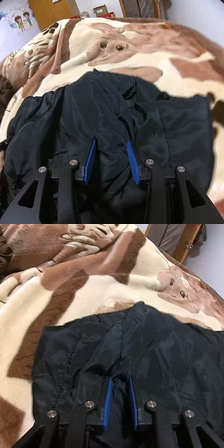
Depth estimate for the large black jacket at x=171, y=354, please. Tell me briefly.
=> Roughly 5.1 inches.
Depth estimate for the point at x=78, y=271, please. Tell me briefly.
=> Roughly 14.0 inches.
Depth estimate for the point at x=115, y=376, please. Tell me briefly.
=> Roughly 4.5 inches.
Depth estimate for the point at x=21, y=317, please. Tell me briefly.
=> Roughly 8.1 inches.
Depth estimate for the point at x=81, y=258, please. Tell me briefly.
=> Roughly 14.2 inches.
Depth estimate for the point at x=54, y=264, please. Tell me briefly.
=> Roughly 13.3 inches.
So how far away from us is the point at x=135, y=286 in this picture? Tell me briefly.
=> Looks like 14.5 inches.
